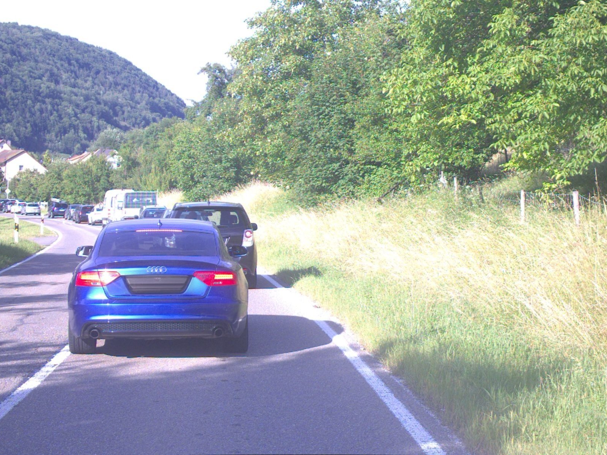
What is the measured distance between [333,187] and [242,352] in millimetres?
41084

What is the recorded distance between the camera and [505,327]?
537 inches

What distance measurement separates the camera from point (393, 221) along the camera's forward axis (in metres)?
36.5

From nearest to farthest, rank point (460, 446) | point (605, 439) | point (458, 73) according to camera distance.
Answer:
point (605, 439) < point (460, 446) < point (458, 73)

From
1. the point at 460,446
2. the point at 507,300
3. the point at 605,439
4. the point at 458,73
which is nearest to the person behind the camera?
the point at 605,439

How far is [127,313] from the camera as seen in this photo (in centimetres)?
1225

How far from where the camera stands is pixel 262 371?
12270 millimetres

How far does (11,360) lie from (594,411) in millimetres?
6304

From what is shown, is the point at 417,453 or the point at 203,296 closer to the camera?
the point at 417,453

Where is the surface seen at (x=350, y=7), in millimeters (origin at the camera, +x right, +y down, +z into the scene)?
(2060, -9633, 57132)

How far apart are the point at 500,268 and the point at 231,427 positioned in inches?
389

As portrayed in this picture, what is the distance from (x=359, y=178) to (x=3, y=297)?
30.8m

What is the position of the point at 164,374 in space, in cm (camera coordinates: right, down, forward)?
(-127, 134, 1193)

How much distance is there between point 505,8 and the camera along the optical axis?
1036 inches

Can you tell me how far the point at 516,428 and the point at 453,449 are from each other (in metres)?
0.43

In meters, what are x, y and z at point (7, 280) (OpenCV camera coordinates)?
(-6.01, 1.06, 26.33)

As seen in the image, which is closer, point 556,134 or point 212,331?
point 212,331

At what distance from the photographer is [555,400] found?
9.28 m

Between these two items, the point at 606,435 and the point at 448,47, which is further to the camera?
the point at 448,47

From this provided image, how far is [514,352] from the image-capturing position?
12.5 m

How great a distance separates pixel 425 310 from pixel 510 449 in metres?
9.48

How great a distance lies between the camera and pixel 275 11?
189ft

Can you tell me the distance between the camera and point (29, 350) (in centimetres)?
1368
